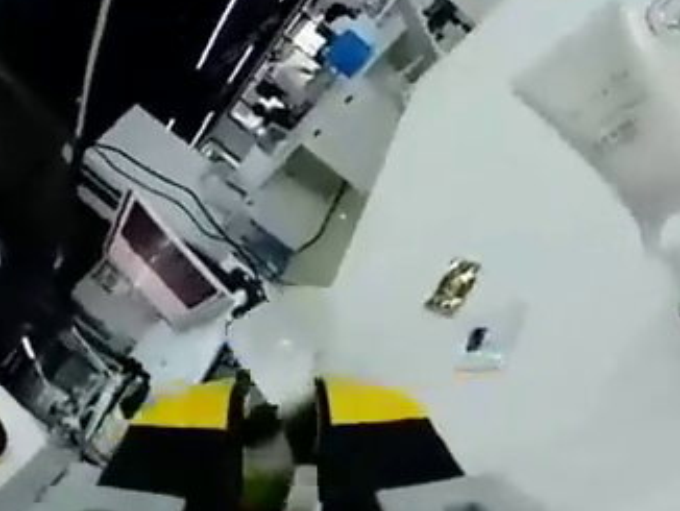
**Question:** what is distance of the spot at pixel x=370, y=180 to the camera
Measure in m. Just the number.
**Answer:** 3.17

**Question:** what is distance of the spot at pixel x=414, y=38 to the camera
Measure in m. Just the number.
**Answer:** 2.18

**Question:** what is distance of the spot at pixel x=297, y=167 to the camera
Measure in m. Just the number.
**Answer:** 3.77

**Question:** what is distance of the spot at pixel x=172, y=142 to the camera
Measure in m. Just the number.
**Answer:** 4.16

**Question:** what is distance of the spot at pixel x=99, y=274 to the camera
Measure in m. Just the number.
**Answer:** 4.75

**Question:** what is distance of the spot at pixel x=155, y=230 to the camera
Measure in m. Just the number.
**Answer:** 0.66

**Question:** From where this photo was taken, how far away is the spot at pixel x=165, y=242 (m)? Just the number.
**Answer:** 0.67

